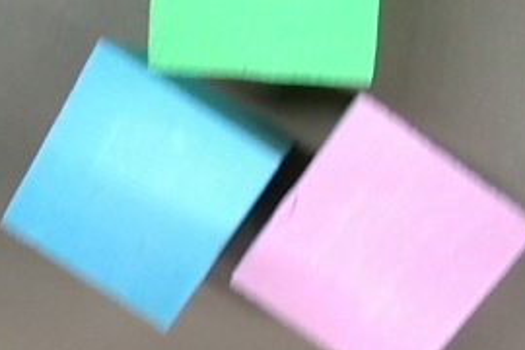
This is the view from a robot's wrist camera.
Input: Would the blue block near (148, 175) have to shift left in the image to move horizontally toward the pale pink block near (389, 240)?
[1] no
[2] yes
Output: [1]
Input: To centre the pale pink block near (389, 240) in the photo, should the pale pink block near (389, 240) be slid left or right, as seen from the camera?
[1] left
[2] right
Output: [1]
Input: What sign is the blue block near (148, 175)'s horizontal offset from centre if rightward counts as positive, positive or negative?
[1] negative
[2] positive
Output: [1]
